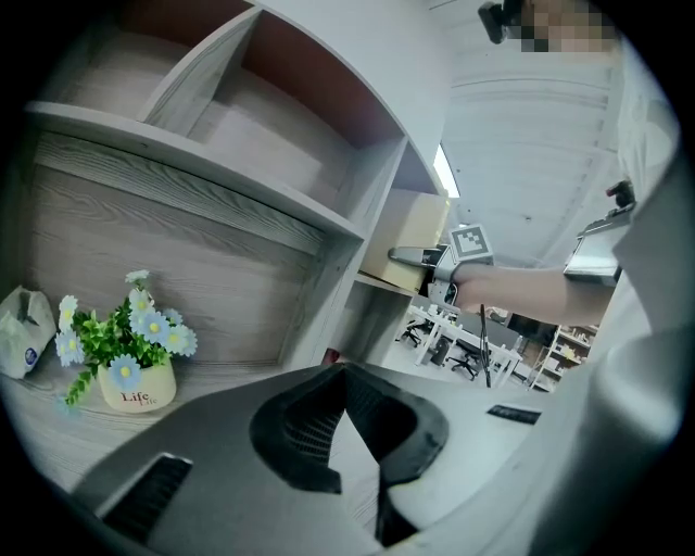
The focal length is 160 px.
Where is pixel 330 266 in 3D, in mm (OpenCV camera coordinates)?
(-34, -18, 301)

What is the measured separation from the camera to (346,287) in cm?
26.6

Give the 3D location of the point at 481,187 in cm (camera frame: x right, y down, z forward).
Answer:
(215.2, -145.4, 204.1)

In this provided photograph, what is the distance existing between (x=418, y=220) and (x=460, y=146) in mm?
2365

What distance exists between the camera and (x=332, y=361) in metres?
0.426

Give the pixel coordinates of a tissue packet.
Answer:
(24, 332)

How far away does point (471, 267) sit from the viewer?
0.761 ft

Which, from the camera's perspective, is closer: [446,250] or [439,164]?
[446,250]

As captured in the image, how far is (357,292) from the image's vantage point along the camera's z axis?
0.491 metres

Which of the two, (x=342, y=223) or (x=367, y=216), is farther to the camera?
(x=367, y=216)

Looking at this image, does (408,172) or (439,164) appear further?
(439,164)

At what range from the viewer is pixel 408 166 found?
324 millimetres

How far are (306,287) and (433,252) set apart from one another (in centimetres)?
26.3

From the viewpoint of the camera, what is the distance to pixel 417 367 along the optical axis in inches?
85.58

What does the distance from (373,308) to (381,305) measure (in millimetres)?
35

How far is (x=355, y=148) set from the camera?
12.82 inches

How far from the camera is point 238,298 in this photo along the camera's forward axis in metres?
0.271

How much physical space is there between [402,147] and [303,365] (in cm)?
46.1

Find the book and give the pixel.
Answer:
(418, 244)
